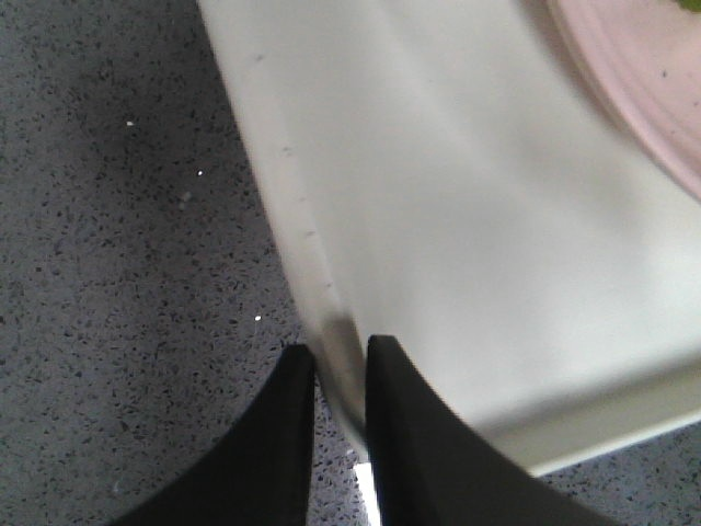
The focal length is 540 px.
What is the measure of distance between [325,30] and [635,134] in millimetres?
90

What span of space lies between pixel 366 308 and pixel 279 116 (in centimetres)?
5.6

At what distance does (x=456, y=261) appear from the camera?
0.142 m

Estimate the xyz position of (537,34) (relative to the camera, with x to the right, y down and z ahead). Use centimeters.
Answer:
(5.5, -5.7, 14.9)

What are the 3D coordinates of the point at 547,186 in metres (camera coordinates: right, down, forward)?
(0.056, -0.014, 0.145)

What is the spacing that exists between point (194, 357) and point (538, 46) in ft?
0.575

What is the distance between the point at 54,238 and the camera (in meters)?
0.233

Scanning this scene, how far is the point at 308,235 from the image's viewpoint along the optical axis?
0.140 metres

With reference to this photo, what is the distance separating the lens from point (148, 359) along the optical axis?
23.1 centimetres

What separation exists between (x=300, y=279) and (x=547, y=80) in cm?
8.6

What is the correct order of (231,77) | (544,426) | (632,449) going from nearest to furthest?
1. (544,426)
2. (231,77)
3. (632,449)

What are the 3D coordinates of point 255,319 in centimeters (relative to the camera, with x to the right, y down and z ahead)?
(-3.5, 3.4, 23.1)

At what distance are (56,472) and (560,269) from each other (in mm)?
218

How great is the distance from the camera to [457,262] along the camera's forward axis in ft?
0.465

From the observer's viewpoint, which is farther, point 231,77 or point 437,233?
point 231,77

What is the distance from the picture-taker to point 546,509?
6.1cm

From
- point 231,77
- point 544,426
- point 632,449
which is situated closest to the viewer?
point 544,426

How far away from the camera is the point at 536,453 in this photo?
0.131 m

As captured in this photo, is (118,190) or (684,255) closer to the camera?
(684,255)

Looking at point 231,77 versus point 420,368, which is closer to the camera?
point 420,368

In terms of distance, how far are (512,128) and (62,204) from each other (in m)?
0.187

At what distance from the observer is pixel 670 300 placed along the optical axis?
14.6cm

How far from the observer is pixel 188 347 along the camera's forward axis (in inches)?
9.08
